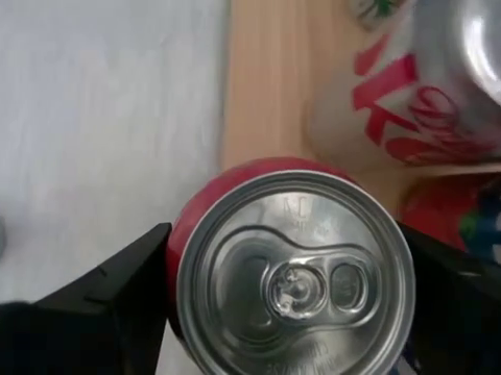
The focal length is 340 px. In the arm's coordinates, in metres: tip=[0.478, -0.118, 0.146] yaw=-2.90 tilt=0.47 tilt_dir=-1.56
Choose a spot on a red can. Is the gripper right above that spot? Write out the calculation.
Red can: at (291, 273)
Where the gripper would land: (280, 245)
Gap right in the picture ~ -0.003 m
Gap up in the picture ~ -0.004 m
Picture right, in the arm's axes = (cos(yaw), sin(yaw)) = (cos(-2.90), sin(-2.90)) = (-0.971, -0.239)
Picture up, in the arm's axes = (-sin(yaw), cos(yaw)) = (0.239, -0.971)
Move = gap right * picture right + gap up * picture up = -0.003 * (-0.971, -0.239) + (-0.004) * (0.239, -0.971) = (0.002, 0.005) m
Goal = tip + move = (0.478, -0.118) + (0.002, 0.005) = (0.480, -0.113) m
Distance to move = sqrt(0.002**2 + 0.005**2) = 0.005 m
Lined up (within 0.02 m)? 0.005 < 0.02, so yes
